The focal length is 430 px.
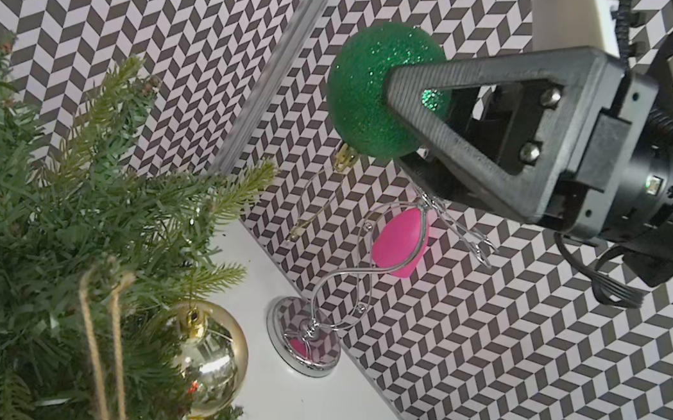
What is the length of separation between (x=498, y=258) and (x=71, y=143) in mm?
647

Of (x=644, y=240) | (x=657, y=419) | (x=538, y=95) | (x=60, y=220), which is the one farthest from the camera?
(x=657, y=419)

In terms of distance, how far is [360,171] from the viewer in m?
0.784

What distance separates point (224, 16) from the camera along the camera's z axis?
0.631m

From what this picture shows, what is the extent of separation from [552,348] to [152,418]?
2.220ft

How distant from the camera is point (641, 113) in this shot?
195 millimetres

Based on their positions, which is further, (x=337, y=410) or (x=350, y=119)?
(x=337, y=410)

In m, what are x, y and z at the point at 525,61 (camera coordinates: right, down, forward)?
(0.071, -0.054, 0.184)

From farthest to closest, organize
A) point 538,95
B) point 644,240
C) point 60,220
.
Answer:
point 644,240 → point 538,95 → point 60,220

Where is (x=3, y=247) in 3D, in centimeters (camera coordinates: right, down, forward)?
(-13.4, 1.4, 15.3)

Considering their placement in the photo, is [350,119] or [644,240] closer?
[350,119]

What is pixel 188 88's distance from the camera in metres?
0.673

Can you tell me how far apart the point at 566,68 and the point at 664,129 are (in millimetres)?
77

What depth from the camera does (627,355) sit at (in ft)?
2.215

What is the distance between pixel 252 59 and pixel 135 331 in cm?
64.4

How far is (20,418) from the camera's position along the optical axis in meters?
0.160

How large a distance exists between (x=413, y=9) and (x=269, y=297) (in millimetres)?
506

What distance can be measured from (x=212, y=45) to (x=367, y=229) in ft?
1.290

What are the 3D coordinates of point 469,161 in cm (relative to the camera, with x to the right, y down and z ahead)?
(5.2, -1.8, 18.7)

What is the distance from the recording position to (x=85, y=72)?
0.507 meters

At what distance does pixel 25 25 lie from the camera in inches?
16.40

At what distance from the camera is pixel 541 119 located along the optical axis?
0.620ft

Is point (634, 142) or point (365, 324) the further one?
point (365, 324)
